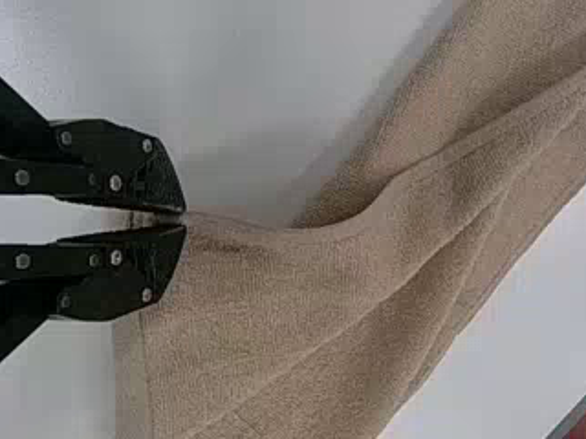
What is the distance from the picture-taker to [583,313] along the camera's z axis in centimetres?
32.3

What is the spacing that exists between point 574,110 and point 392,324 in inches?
7.34

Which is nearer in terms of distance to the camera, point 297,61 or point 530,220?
point 297,61

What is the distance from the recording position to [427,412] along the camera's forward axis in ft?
0.988

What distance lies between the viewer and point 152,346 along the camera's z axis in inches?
8.94

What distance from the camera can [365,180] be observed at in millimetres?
240

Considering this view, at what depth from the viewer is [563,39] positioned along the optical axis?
251 millimetres

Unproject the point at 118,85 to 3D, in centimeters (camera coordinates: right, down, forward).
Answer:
(-8.8, -6.8, 20.5)

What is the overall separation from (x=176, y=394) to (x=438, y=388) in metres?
0.193

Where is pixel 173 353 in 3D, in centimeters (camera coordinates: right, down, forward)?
(-6.7, 7.6, 23.0)

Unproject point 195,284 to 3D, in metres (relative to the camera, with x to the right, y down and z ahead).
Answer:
(-0.054, 0.036, 0.226)

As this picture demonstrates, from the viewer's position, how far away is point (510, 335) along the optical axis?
307 mm

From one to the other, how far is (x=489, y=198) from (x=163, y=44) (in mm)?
209

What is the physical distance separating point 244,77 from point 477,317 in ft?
0.787

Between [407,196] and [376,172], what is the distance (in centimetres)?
2.5

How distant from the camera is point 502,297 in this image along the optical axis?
298 mm

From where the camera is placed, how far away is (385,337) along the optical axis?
0.267m

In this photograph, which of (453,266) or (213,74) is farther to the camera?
(453,266)

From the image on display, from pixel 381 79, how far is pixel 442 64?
0.130 ft

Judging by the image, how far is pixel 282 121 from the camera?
228 mm
